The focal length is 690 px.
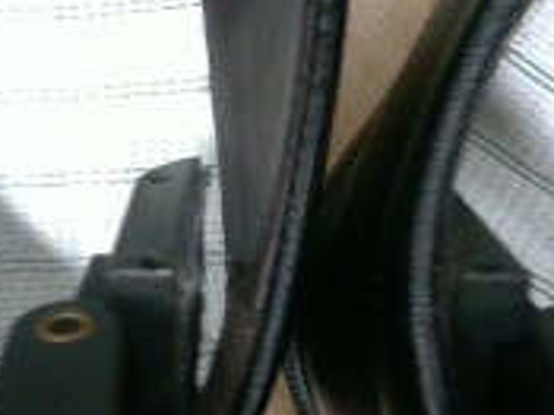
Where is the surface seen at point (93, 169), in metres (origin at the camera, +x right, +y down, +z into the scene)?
(-0.045, -0.009, 0.164)

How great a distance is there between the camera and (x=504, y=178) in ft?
0.564

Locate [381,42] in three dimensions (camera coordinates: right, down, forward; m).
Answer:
(0.023, -0.037, 0.157)

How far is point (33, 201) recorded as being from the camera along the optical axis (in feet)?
0.534

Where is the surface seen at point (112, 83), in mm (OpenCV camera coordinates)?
(-40, -30, 165)

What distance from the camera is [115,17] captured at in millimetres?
165

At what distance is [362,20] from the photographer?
15.6cm

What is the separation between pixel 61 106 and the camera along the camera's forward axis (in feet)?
0.541

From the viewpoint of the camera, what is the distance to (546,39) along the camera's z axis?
17.2cm

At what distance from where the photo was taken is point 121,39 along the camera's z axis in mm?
165

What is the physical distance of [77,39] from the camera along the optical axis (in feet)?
0.541

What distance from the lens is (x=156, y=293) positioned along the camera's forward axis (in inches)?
3.00

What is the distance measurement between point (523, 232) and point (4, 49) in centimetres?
13.4
